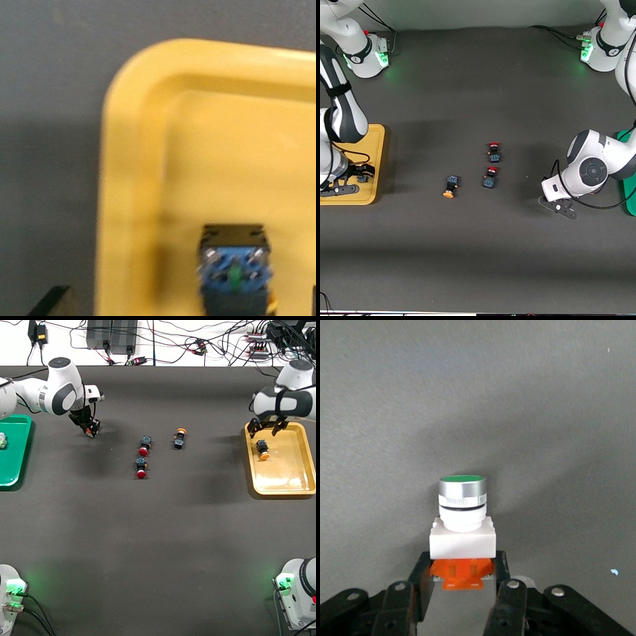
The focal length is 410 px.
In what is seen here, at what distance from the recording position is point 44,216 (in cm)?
23.1

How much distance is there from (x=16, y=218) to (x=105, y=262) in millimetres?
65

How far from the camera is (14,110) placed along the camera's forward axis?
0.220m

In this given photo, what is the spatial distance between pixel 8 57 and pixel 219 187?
0.125m

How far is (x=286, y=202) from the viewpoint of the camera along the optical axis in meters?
0.209

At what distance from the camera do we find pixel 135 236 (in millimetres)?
199

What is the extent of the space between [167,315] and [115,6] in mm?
169

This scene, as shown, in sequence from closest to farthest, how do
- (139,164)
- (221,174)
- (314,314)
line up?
(314,314)
(139,164)
(221,174)

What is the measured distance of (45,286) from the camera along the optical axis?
241 mm

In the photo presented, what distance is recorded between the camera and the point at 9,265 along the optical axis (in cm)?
24.1

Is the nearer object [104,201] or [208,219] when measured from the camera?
[104,201]

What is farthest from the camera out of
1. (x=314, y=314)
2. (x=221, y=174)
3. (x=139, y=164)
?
(x=221, y=174)

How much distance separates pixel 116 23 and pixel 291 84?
9.0 cm

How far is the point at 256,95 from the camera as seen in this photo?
0.644 feet

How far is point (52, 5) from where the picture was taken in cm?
20.4

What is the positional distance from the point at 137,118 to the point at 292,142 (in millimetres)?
81

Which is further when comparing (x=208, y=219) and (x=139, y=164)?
(x=208, y=219)

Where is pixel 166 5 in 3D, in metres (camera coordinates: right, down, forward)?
(0.004, -0.074, 0.197)

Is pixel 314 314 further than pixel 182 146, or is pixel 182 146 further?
pixel 182 146

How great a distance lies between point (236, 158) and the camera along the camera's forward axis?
0.678 feet

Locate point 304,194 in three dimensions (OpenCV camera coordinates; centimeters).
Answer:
(7.7, 2.0, 20.7)

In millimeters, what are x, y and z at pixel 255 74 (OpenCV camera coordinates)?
(42, -35, 168)

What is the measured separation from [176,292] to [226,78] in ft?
0.412
